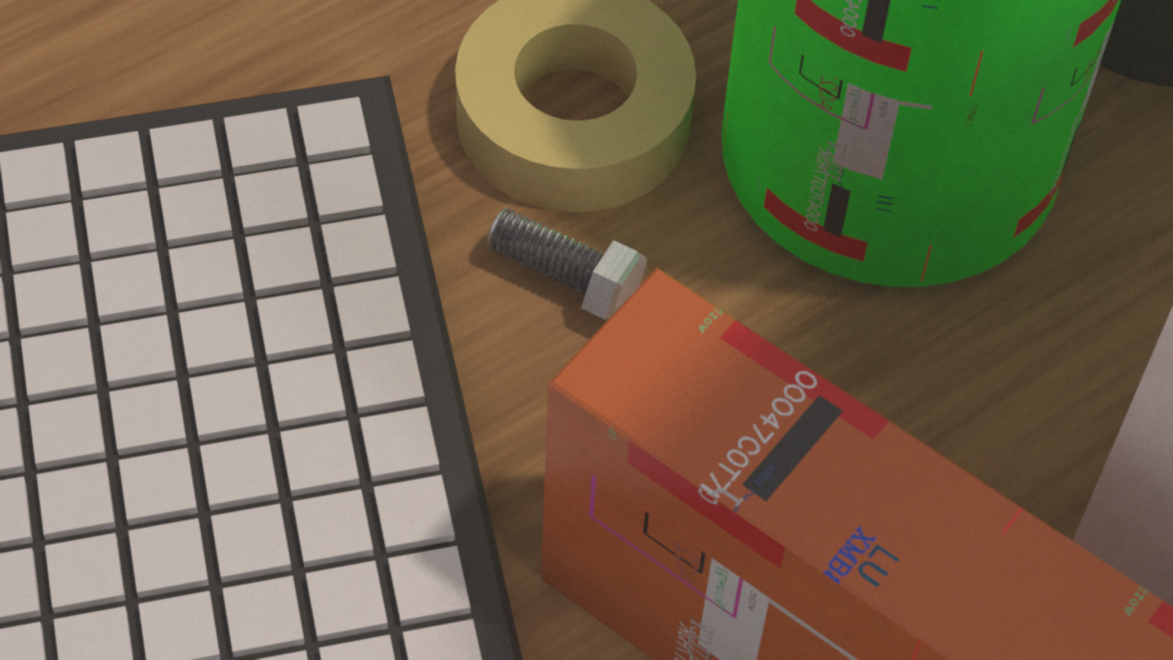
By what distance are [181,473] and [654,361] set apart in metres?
0.13

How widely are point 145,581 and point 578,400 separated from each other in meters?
0.12

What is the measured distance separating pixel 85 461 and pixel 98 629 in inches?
1.79

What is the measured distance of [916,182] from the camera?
1.897ft

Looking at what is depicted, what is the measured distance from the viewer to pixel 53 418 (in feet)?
1.89

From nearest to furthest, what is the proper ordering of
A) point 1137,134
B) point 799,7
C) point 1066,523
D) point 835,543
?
point 835,543
point 799,7
point 1066,523
point 1137,134

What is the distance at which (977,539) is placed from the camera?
483 millimetres

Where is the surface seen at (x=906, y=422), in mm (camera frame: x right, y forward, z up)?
(79, 602, -23)

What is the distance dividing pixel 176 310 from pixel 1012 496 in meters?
0.21

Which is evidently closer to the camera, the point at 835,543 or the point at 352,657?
the point at 835,543

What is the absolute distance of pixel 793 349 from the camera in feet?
2.01

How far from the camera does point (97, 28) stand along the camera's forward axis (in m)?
0.66

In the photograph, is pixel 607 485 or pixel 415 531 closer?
pixel 607 485

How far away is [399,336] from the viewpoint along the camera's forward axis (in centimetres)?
59.3

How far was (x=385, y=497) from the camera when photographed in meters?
0.57

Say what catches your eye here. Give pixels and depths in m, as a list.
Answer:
- bolt [570,261]: 0.609 m

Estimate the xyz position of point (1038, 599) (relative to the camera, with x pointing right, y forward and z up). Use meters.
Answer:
(0.088, 0.476, -0.053)

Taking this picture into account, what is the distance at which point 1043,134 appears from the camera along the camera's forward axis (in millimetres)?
577
